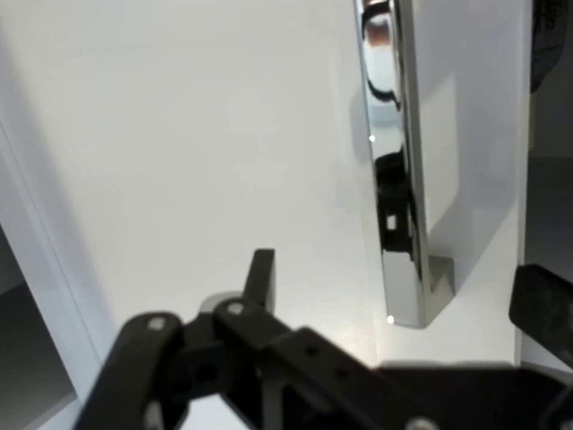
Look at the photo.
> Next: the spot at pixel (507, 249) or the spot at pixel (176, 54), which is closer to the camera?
The spot at pixel (507, 249) is nearer.
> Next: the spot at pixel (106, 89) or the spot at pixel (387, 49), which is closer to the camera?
The spot at pixel (387, 49) is nearer.
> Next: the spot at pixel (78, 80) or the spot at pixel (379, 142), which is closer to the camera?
The spot at pixel (379, 142) is nearer.
